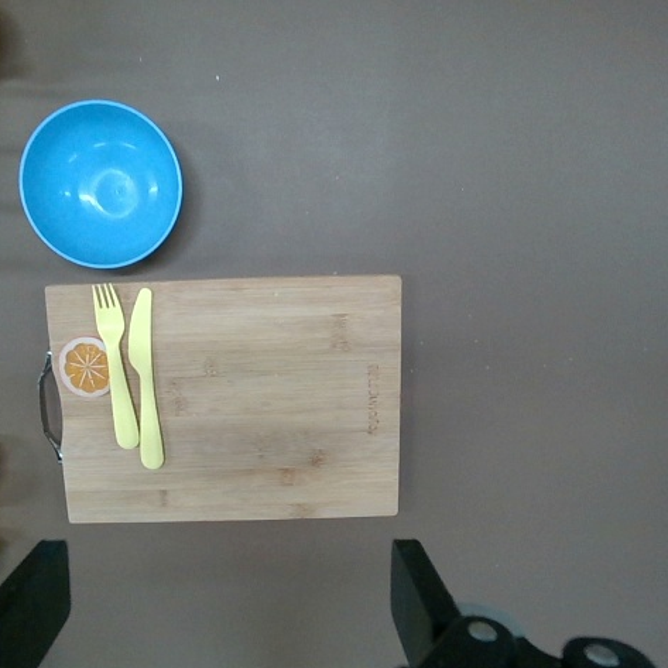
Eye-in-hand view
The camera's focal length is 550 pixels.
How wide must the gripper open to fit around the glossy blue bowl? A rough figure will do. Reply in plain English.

Looks like 0.13 m.

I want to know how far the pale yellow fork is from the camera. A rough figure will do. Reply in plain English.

It's about 0.50 m away.

